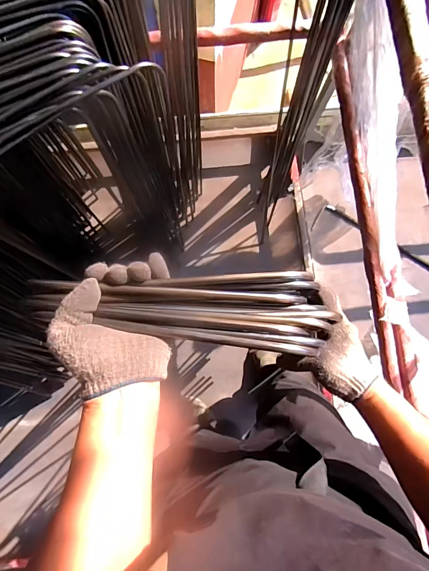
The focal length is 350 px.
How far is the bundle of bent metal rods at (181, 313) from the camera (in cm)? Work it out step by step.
Edges: (31, 315), (336, 315)
Physical size ≈ 33.2 cm
Apparent size = 336 − 31 = 305 px
Depth = focal length × physical size / apparent size = 350 × 33.2 / 305 = 38.1 cm
